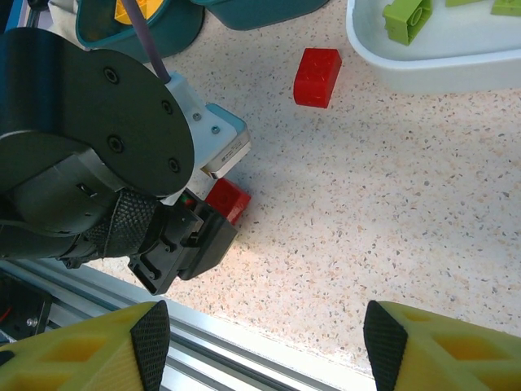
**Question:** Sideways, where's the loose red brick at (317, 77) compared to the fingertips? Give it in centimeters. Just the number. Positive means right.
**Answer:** 4.7

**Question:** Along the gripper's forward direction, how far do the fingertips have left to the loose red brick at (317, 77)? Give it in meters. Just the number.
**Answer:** 0.230

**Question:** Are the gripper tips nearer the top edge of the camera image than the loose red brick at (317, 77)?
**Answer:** no

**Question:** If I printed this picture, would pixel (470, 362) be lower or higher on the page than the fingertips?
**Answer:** lower

